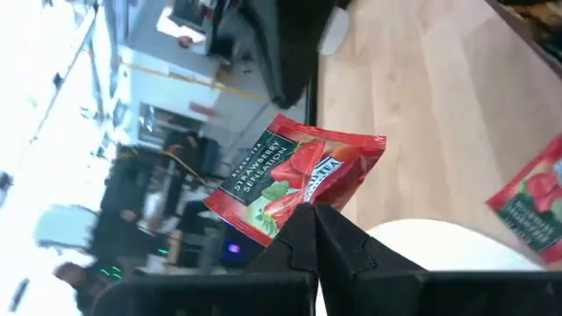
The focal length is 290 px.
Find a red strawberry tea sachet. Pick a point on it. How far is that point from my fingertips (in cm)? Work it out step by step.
Where the fingertips would meet: at (309, 210), depth ≈ 11.0 cm
Red strawberry tea sachet: at (307, 163), depth ≈ 13.3 cm
Ahead = object depth - fingertip depth = 13.3 - 11.0 = 2.3 cm
Right of the fingertips ≈ 0.1 cm
Down from the fingertips ≈ -1.8 cm
Straight-line distance = sqrt(ahead^2 + right^2 + down^2) = sqrt(2.3^2 + 0.1^2 + (-1.8)^2) = 2.9 cm
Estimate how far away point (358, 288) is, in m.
0.058
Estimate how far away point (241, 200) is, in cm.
14.2
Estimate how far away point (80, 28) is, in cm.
317.9
